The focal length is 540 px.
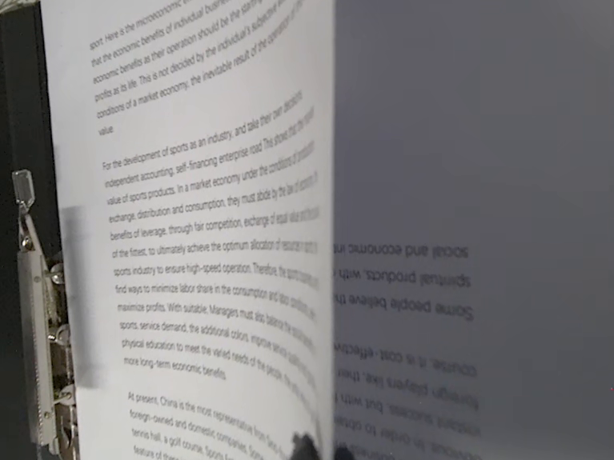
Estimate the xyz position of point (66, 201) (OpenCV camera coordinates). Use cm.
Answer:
(-10.0, -1.2, 23.0)

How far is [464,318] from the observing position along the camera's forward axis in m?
0.12

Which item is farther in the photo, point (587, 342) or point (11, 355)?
point (11, 355)

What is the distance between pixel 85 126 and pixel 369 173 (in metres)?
0.14

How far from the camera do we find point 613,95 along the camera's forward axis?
0.10 metres

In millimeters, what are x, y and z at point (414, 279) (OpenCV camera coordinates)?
(26, 11, 133)

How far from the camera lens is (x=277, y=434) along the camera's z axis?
0.17 metres

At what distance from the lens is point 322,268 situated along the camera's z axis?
15.0cm

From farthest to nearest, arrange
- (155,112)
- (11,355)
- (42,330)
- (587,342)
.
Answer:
(11,355) → (42,330) → (155,112) → (587,342)

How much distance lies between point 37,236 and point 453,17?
0.659 feet

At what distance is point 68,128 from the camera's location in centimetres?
22.7

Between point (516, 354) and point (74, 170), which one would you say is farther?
point (74, 170)

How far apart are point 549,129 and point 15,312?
0.26m

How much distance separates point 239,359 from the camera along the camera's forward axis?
17.5cm

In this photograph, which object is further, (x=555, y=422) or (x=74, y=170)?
(x=74, y=170)

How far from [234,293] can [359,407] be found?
51 mm

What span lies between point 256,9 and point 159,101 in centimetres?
5.2

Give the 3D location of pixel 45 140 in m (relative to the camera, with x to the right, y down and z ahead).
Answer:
(-0.114, -0.038, 0.239)

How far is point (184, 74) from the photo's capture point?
178 mm

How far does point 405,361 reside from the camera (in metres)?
0.14

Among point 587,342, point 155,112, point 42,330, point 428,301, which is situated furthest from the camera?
point 42,330

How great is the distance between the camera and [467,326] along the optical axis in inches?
4.92
